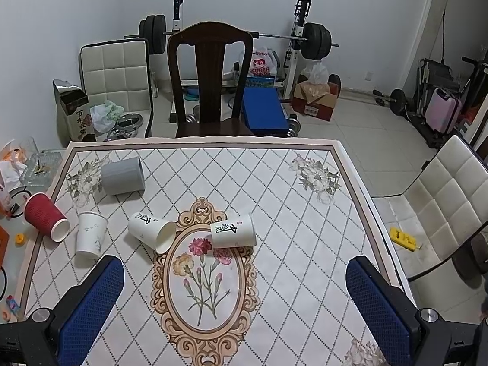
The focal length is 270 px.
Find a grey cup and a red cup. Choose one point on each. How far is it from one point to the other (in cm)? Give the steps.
Grey cup: pixel (122, 175), depth ≈ 59.3 cm
Red cup: pixel (45, 216), depth ≈ 49.3 cm
Difference in the image plane ≈ 18.9 cm
Depth difference = 59.3 - 49.3 = 10.0 cm
Distance = √(difference in the image plane² + depth difference²) = √(18.9² + 10.0²) = 21.4 cm
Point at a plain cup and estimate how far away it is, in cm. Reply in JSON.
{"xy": [90, 236], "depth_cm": 48.9}
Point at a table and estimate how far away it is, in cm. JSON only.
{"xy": [279, 362], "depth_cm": 40.1}
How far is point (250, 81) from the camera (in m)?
2.061
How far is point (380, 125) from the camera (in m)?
2.330
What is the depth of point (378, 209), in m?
1.040
